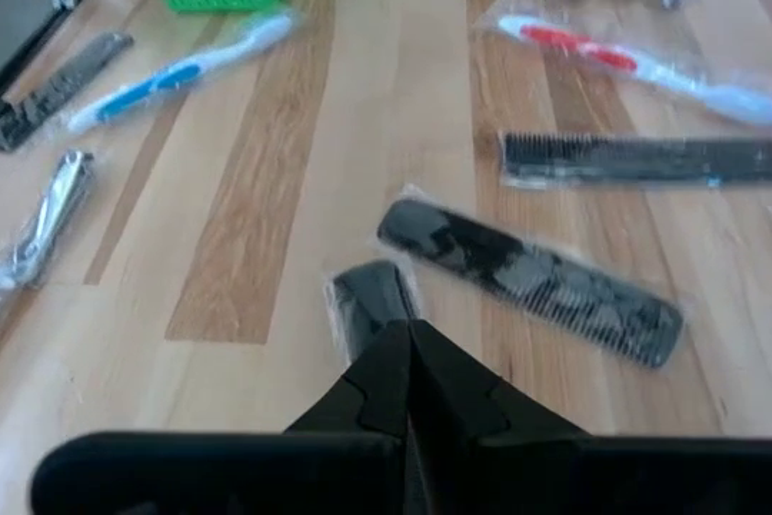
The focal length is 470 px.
[request] How long is a straight line from the fingertips to the nail clipper at pixel (56, 215)?
[a] 22 cm
[b] 41 cm
[reply] a
